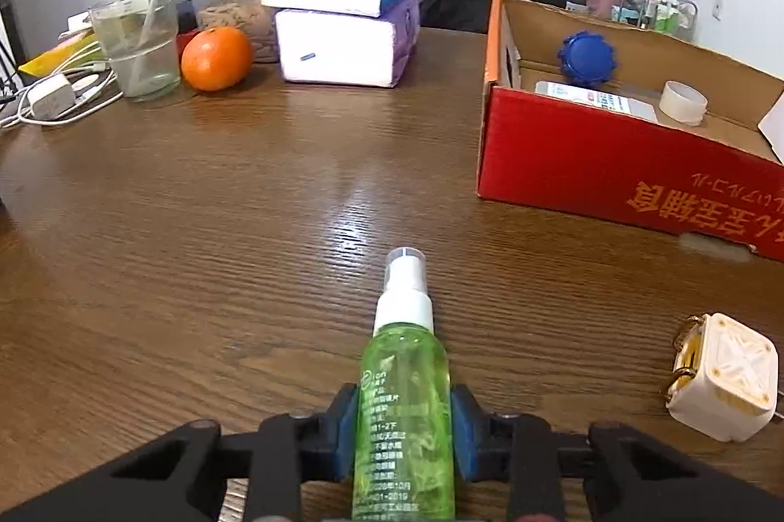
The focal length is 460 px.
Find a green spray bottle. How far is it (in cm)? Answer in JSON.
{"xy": [403, 439], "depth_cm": 12.1}
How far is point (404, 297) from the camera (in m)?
0.166
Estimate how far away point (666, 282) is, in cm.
21.7
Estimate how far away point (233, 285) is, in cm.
20.9
